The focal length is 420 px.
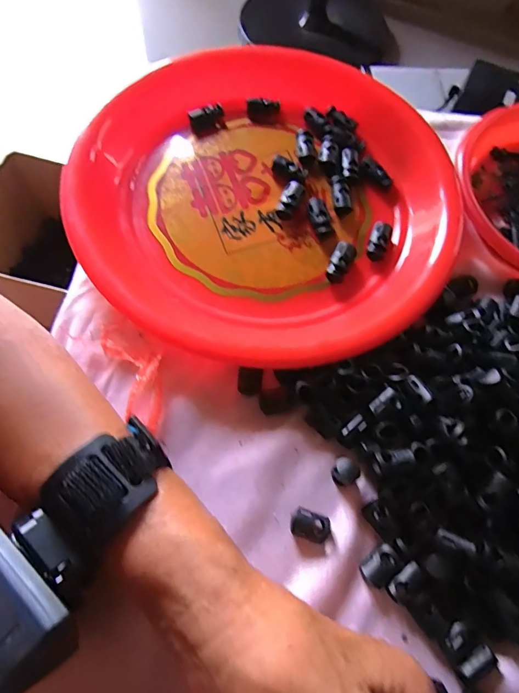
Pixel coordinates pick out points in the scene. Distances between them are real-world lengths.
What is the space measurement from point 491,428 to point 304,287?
137 mm

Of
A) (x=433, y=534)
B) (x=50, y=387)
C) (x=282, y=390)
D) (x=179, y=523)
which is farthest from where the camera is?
(x=282, y=390)

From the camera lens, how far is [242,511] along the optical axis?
0.22 metres

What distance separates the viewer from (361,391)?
241 mm

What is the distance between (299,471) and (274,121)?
270 millimetres

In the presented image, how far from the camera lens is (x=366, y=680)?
145 millimetres

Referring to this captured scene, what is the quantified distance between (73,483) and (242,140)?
0.27 metres

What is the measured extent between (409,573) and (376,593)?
20mm

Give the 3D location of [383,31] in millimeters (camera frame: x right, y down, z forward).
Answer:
(341, -864, 1161)

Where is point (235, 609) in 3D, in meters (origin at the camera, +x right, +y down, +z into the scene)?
(-0.008, 0.092, 0.149)

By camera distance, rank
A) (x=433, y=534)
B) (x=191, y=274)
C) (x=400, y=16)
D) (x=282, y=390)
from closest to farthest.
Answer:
1. (x=433, y=534)
2. (x=282, y=390)
3. (x=191, y=274)
4. (x=400, y=16)

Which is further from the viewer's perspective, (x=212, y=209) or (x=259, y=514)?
(x=212, y=209)

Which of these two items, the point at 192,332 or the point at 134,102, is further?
the point at 134,102

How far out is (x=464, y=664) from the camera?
200mm

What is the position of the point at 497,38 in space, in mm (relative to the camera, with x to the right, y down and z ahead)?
(708, -914, 1257)

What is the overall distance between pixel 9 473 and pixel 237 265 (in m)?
0.18

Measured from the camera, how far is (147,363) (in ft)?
0.80

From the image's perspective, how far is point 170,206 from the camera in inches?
11.76

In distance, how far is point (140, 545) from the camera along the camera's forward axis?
16.4cm

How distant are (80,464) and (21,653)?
2.54 inches

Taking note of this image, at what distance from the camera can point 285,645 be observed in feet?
0.46

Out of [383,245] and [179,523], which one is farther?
[383,245]

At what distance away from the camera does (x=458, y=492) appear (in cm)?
22.1
